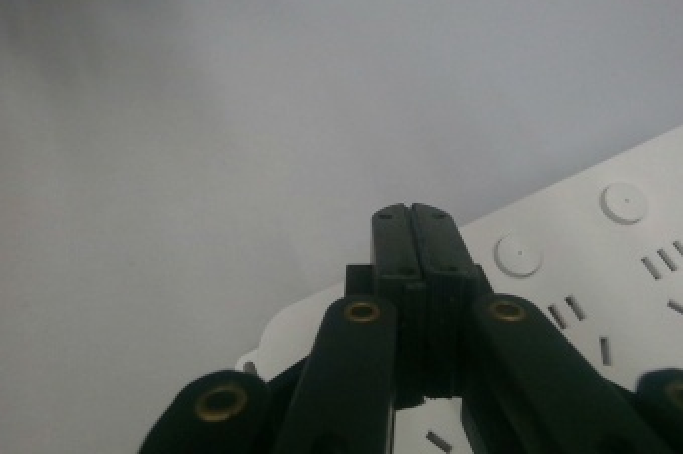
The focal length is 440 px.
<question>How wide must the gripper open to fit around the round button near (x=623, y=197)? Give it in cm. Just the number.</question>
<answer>1.5</answer>
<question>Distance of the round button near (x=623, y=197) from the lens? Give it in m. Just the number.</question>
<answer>0.144</answer>
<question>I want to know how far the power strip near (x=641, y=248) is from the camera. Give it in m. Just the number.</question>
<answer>0.138</answer>
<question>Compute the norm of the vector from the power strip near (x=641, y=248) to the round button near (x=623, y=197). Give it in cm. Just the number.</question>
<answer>1.7</answer>
